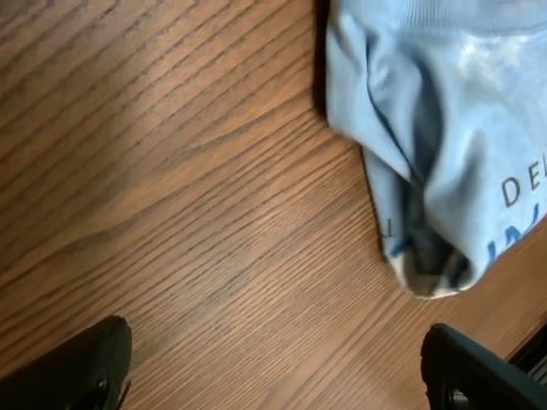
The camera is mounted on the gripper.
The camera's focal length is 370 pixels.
Input: which one closer to camera, the shirt near (x=460, y=137) or the spot at pixel (x=5, y=113)?
Output: spot at pixel (x=5, y=113)
Input: How far off is the spot at pixel (x=449, y=114) from whoever took this picture, in inches?
Output: 7.4
Input: I'd like to know which is nearer the camera: the spot at pixel (x=398, y=336) or the spot at pixel (x=499, y=126).
Output: spot at pixel (x=499, y=126)
Input: distance from camera to the spot at pixel (x=320, y=22), in inches?
Output: 7.0
